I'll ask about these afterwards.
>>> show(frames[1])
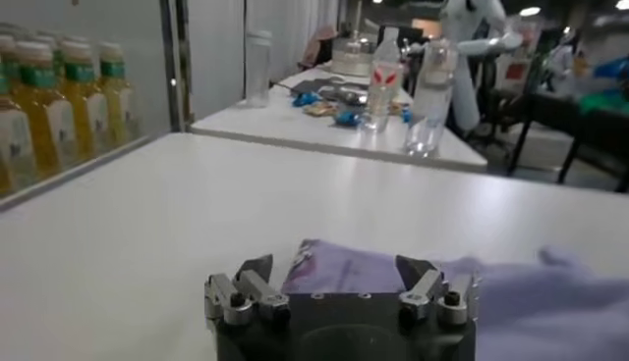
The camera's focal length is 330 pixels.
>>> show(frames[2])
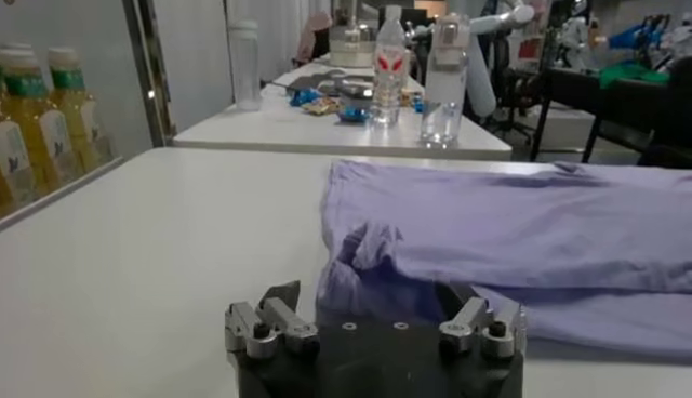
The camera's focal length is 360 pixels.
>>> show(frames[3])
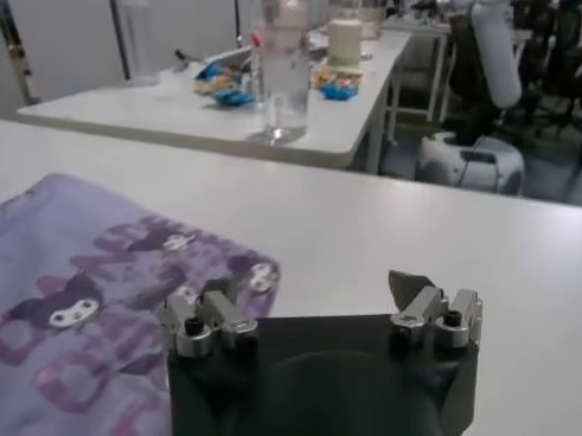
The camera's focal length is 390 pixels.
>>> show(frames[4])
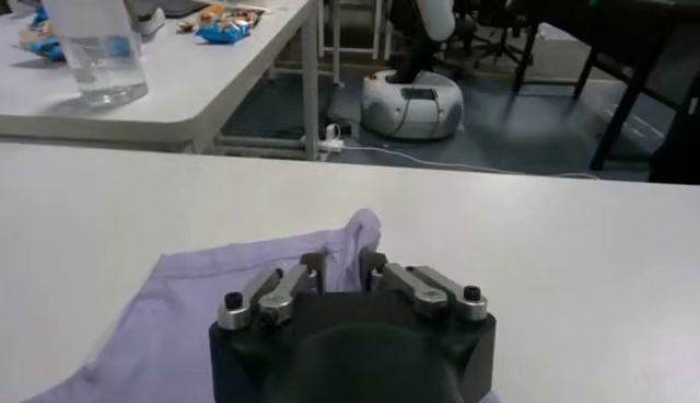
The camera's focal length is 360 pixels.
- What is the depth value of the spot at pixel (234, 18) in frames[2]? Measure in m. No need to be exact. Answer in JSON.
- {"estimate_m": 2.82}
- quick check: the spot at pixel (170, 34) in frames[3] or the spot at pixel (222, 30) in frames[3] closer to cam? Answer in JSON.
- {"estimate": "spot at pixel (170, 34) in frames[3]"}
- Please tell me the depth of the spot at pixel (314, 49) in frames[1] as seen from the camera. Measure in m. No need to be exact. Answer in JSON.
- {"estimate_m": 4.73}
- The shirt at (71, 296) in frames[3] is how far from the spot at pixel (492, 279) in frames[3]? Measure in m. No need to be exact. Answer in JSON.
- {"estimate_m": 0.33}
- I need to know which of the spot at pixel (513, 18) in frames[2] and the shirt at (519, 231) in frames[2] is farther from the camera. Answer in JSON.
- {"estimate": "spot at pixel (513, 18) in frames[2]"}
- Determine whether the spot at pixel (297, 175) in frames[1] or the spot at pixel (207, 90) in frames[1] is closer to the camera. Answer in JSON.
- {"estimate": "spot at pixel (297, 175) in frames[1]"}
